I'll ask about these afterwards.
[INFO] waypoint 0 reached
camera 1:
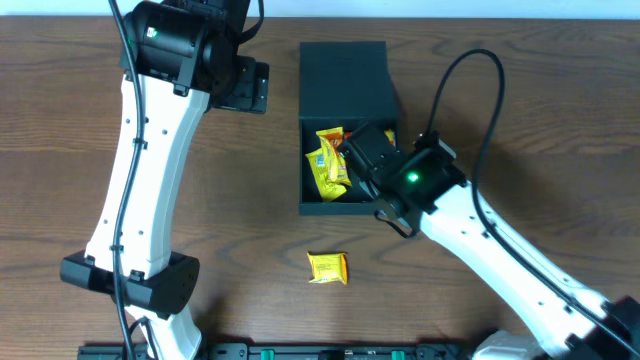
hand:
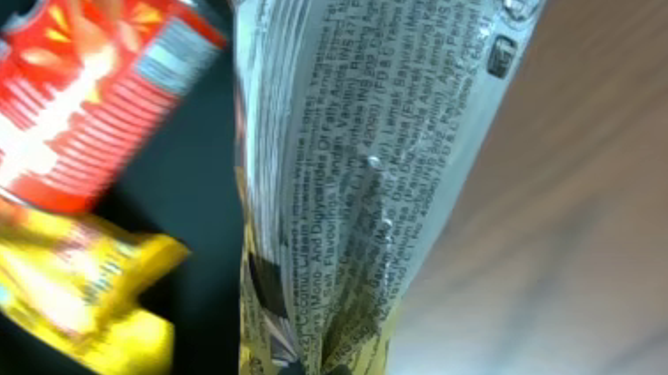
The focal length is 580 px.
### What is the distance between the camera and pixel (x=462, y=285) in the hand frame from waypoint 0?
From where the picture was taken, pixel (x=462, y=285) in the hand frame from waypoint 0 is about 25.2 centimetres away.

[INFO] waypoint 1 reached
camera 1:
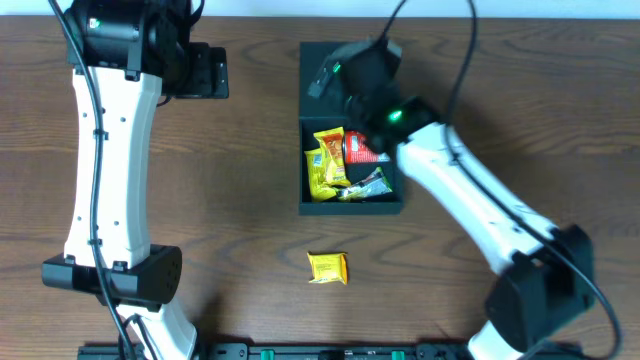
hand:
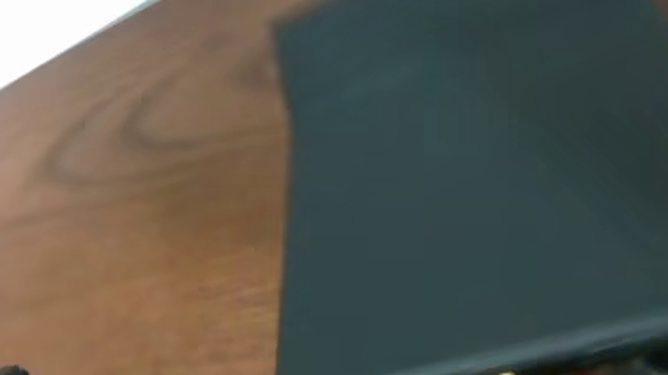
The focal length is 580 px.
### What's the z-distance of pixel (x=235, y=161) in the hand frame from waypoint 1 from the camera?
Pixel (x=235, y=161) in the hand frame from waypoint 1 lies at roughly 36.7 centimetres from the camera.

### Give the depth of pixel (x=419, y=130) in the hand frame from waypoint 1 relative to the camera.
The photo places pixel (x=419, y=130) in the hand frame from waypoint 1 at a depth of 28.9 centimetres.

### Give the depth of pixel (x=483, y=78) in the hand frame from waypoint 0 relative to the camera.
Seen from the camera, pixel (x=483, y=78) in the hand frame from waypoint 0 lies at a depth of 8.6 centimetres.

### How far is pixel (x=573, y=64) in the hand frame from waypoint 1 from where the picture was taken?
From the lens, pixel (x=573, y=64) in the hand frame from waypoint 1 is about 26.6 centimetres away.

